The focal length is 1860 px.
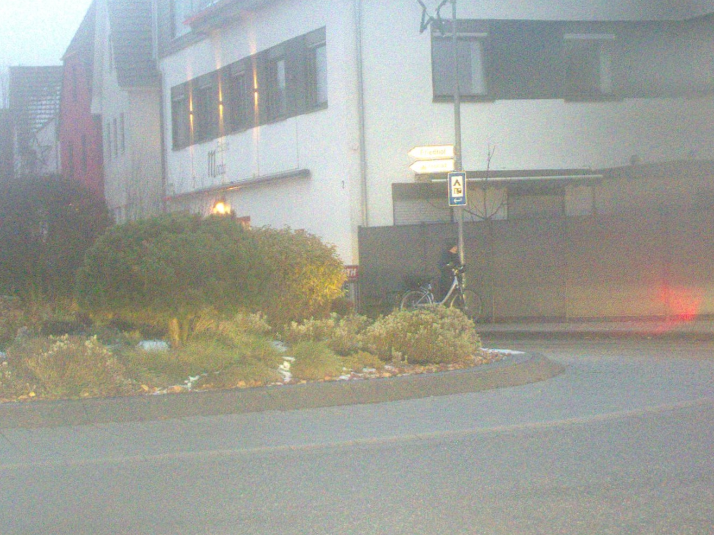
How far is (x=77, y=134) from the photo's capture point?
78808 mm

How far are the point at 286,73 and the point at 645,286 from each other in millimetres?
12288

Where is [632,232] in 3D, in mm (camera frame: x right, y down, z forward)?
(5006, -630, 33978)

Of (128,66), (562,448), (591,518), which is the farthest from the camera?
(128,66)

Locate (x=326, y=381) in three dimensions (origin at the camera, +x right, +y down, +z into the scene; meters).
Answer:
(-0.25, 0.94, 15.51)

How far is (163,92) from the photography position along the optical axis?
57.0 meters

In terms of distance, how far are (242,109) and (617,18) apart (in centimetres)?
1047

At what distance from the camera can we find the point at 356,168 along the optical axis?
127ft

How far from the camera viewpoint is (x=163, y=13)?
5834cm

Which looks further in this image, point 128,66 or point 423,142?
point 128,66

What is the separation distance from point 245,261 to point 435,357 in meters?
3.04

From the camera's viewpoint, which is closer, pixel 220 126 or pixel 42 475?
pixel 42 475

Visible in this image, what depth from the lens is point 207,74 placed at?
161 feet

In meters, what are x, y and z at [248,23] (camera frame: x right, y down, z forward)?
(-2.65, -5.93, 45.31)

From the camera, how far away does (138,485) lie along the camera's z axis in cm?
1072

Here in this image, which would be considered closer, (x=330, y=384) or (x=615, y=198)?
(x=330, y=384)

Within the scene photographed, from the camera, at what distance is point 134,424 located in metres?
13.4

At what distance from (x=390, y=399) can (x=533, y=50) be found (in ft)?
84.0

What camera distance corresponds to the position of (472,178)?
35538 millimetres

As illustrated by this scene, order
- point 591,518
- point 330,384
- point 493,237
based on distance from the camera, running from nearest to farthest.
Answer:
point 591,518, point 330,384, point 493,237

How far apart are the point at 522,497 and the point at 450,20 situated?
29.6 meters

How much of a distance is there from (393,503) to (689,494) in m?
1.60

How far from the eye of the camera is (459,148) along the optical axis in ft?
117
